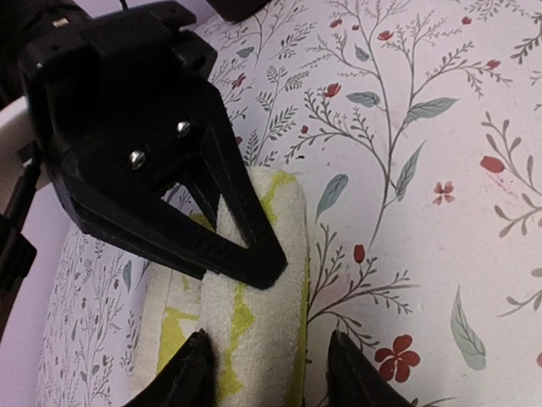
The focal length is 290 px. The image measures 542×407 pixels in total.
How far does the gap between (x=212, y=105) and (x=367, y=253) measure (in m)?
0.089

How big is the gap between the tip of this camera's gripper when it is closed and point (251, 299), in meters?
0.019

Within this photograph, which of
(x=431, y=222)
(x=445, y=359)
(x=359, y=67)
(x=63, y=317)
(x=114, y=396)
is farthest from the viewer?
(x=63, y=317)

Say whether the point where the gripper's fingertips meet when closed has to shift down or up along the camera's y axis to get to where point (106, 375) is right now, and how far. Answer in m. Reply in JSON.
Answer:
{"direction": "down", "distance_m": 0.111}

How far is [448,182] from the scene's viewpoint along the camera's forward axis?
10.6cm

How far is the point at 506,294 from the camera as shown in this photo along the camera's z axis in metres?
0.075

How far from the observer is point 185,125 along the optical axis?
99 mm

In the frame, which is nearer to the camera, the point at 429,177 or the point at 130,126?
the point at 130,126

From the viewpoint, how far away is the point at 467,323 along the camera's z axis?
8.0 cm

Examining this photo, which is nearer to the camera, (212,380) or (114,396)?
(212,380)

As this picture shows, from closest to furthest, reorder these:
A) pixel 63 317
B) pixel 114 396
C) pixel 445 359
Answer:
pixel 445 359
pixel 114 396
pixel 63 317

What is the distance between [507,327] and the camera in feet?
0.229

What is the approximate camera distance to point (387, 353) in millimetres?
94

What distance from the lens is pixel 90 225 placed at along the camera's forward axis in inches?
3.87

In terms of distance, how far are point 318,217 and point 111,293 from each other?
0.751 feet

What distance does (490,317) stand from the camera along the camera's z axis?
75 millimetres

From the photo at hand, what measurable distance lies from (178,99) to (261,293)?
0.077 meters

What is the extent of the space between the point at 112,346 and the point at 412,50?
1.078 feet

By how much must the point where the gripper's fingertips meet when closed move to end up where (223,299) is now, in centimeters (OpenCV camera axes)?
(-1.6, -1.8, 0.0)

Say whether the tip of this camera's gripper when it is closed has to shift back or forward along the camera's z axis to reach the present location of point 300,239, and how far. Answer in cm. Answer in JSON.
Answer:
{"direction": "forward", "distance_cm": 2.4}

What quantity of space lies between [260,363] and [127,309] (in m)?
0.186

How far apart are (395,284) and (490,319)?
0.136 feet

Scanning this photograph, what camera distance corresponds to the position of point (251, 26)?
30.2 centimetres

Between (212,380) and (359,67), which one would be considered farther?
(359,67)

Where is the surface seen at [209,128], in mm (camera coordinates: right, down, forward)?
(-23, -27, 107)

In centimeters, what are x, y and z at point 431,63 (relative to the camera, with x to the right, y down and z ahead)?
(9.1, -7.6, 13.2)

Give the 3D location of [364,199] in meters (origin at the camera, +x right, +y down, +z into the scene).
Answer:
(0.044, 0.000, 0.129)
